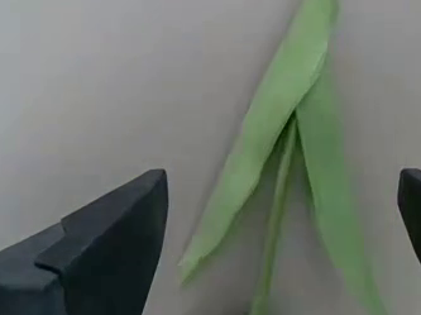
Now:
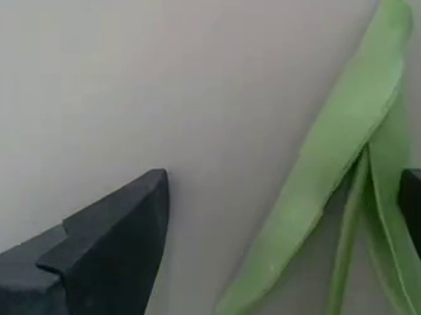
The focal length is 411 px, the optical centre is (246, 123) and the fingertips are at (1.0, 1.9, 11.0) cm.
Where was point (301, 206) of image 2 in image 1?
[245, 172]
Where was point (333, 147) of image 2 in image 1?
[270, 121]
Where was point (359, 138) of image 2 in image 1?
[289, 106]
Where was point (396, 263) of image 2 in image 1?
[321, 214]
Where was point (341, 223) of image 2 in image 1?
[276, 181]
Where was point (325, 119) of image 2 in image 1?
[262, 91]
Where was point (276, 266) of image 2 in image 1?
[224, 223]
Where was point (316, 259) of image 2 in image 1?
[253, 209]
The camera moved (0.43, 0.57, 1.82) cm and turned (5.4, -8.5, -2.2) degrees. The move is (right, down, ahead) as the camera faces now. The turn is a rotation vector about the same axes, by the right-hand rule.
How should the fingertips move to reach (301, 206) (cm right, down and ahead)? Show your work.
Match in image 1: (245, 172)
Lens distortion: small
With the camera's turn undone = (245, 172) rotated by (-5.4, 8.5, 2.2) degrees = (304, 214)
Parallax in y = 214 − 206 = 8 px, too small to triangulate
Depth by eye ≈ 10.4 cm
Right of the camera = (x − centre x) × depth ÷ focal length = (301 − 246) × 10.4 ÷ 411 = 1.4 cm
Down from the camera = (y − centre y) × depth ÷ focal length = (206 − 123) × 10.4 ÷ 411 = 2.1 cm
Offset = (right, down, depth) − fingertips = (1.4, 2.1, 10.4) − (1.0, 1.9, 11.0) = (0.4, 0.2, -0.6) cm
Would the fingertips close on that exact spot? yes
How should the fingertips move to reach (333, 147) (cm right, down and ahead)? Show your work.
Match in image 1: (270, 121)
Lens distortion: small
With the camera's turn undone = (270, 121) rotated by (-5.4, 8.5, 2.2) degrees = (332, 162)
Parallax in y = 162 − 147 = 15 px
Pixels from centre = 162 − 123 = 39 px
Depth = (focal length × move down − pixels from centre × move ahead) ÷ parallax = (411 × 0.57 − 39 × 1.82) ÷ 15 = (234.27 − 70.98) ÷ 15 = 163.29 ÷ 15 = 10.9 cm
Right of the camera = (x − centre x) × depth ÷ focal length = (333 − 246) × 10.9 ÷ 411 = 2.3 cm
Down from the camera = (y − centre y) × depth ÷ focal length = (147 − 123) × 10.9 ÷ 411 = 0.6 cm
Offset = (right, down, depth) − fingertips = (2.3, 0.6, 10.9) − (1.0, 1.9, 11.0) = (1.3, -1.3, -0.1) cm
Would the fingertips close on that exact spot? maybe
